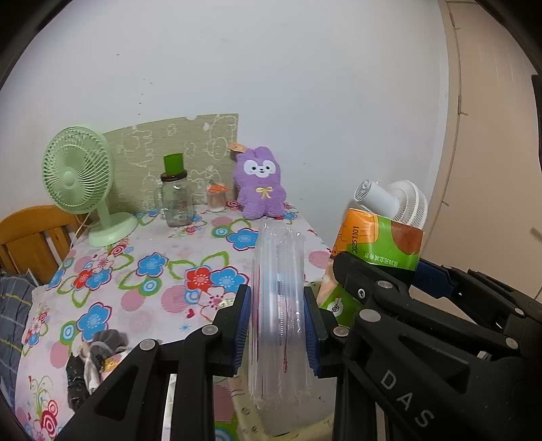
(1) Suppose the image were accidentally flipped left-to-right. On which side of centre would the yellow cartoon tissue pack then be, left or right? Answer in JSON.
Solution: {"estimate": "left"}
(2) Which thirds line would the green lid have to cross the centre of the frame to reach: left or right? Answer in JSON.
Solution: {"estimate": "right"}
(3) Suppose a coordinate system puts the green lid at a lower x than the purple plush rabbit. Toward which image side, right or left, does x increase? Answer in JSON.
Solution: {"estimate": "right"}
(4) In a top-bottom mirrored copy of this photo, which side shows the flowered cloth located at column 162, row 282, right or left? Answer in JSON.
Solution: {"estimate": "left"}
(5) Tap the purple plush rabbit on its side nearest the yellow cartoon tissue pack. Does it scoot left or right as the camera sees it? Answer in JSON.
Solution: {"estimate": "left"}
